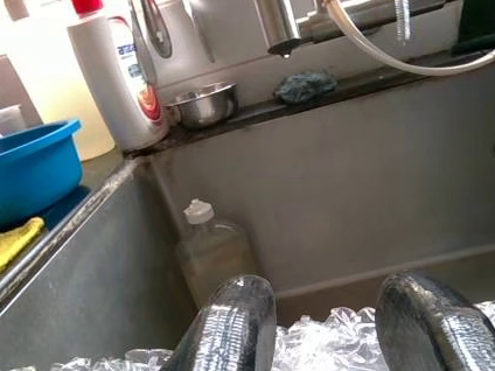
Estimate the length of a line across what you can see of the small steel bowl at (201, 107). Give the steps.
Actual span: about 6.6 cm
Opposite edges: (178, 116), (236, 95)
Span in the image = sqrt((236 - 178)^2 + (116 - 95)^2) = 62 px
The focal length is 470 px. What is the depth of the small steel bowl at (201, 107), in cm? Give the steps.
Depth = focal length * actual span / span in the image = 470 * 6.6 / 62 = 50.0 cm
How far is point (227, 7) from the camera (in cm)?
50.3
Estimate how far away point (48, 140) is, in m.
0.370
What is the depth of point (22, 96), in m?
0.528
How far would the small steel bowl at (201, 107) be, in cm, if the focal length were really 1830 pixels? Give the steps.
Depth = focal length * actual span / span in the image = 1830 * 6.6 / 62 = 194.8 cm
